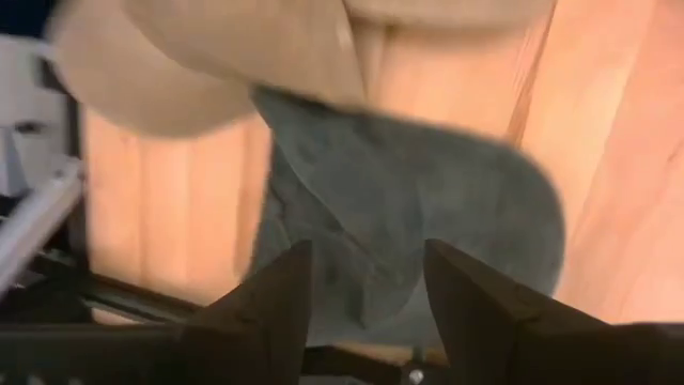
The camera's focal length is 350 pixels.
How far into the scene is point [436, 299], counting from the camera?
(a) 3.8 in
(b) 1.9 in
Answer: a
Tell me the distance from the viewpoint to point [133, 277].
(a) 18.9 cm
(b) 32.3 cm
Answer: b
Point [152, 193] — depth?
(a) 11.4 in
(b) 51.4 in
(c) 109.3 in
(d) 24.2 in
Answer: a
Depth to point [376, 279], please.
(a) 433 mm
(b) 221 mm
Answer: b
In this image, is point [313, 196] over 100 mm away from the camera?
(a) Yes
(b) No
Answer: a
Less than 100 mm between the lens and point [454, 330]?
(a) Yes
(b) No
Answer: a
